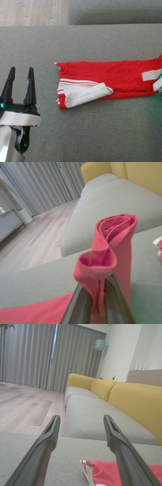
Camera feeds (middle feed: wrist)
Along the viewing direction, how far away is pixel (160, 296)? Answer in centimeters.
In this image, the depth of pixel (160, 296) is roughly 13.8cm.

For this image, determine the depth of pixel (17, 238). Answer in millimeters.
Relative to the camera, pixel (17, 238) sits at a depth of 2478mm.

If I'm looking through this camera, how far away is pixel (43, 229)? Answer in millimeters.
Seen from the camera, pixel (43, 229) lies at a depth of 2211mm.

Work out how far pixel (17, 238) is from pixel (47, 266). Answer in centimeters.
The distance separating pixel (17, 238) and pixel (47, 266) is roughly 242.7cm.

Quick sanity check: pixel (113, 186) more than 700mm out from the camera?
yes

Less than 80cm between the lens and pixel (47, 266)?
yes

